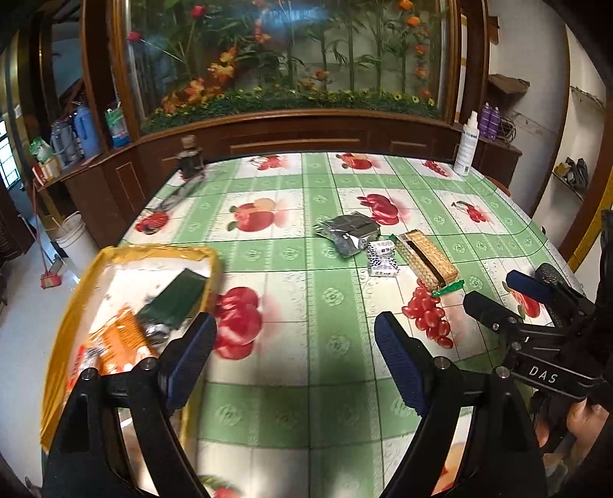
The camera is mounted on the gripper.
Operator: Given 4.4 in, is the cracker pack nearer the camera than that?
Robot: no
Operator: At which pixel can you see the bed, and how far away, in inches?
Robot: This image doesn't seem to have a bed in it.
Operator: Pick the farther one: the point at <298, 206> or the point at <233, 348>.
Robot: the point at <298, 206>
